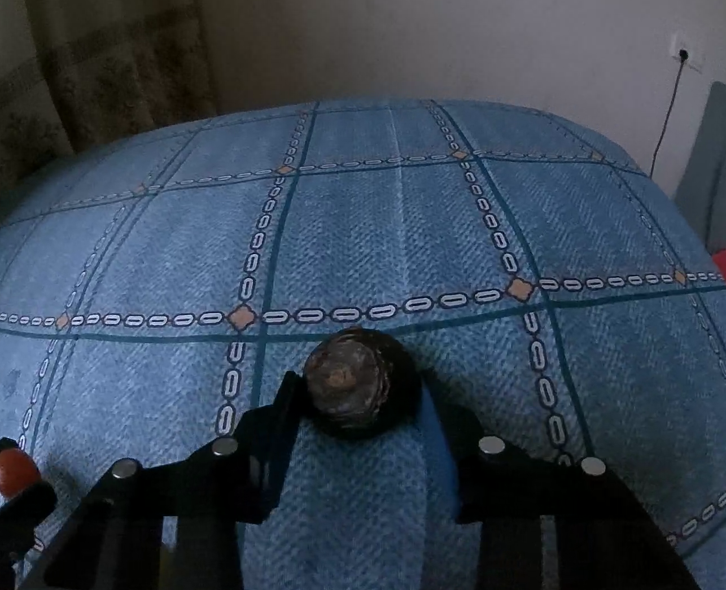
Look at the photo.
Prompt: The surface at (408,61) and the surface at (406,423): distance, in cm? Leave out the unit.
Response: 98.2

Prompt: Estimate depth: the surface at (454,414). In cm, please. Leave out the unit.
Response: 9.4

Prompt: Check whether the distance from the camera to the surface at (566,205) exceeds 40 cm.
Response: No.

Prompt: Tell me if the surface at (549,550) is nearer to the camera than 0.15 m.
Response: Yes.

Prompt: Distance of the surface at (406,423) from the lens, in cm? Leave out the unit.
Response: 11.8

